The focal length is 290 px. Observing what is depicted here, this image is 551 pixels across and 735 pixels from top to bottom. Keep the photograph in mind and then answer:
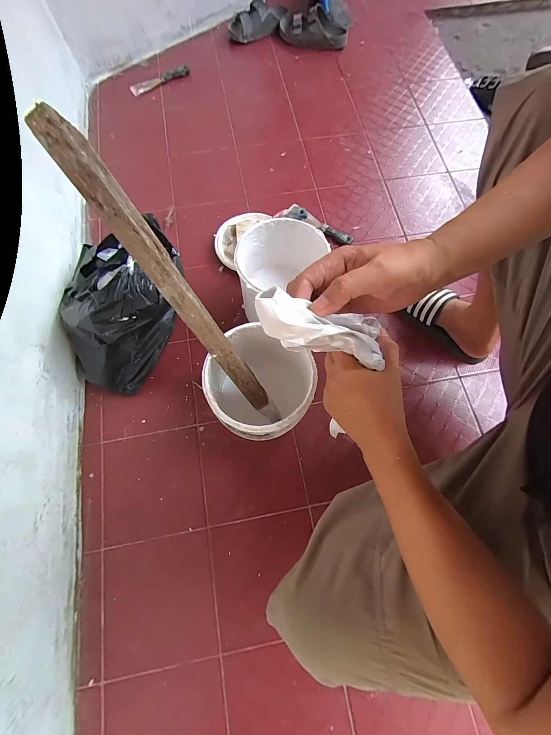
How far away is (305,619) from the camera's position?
0.329 m

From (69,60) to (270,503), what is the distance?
1.480 meters

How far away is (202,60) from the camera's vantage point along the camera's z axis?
3.476 feet

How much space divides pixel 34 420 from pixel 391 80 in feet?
4.685

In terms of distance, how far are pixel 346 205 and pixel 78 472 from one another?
92.8 centimetres

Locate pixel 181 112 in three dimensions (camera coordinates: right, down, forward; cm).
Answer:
(-30.7, -82.9, 95.9)

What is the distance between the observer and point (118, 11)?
38.75 inches

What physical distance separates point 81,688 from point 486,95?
183.5cm

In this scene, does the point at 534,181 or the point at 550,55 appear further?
the point at 550,55

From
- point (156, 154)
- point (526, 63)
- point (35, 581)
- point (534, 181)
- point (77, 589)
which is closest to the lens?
point (534, 181)

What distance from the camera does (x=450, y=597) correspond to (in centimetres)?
25.1

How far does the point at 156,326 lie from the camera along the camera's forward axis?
0.587 meters

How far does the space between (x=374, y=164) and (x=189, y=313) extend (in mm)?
812

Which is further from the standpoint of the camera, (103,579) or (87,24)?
(87,24)

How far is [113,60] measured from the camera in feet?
3.440

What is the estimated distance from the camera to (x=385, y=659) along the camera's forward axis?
0.982 ft

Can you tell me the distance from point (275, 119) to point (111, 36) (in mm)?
658

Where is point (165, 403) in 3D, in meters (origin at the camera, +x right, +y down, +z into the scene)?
(-0.245, 0.080, 0.653)

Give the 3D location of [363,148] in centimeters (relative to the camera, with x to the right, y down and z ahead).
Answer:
(26.8, -66.8, 89.9)

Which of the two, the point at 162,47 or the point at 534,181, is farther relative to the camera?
the point at 162,47

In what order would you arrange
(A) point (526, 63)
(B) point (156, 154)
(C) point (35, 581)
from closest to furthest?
(C) point (35, 581), (B) point (156, 154), (A) point (526, 63)

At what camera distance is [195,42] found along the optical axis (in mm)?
1119

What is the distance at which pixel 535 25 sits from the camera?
3.691 ft
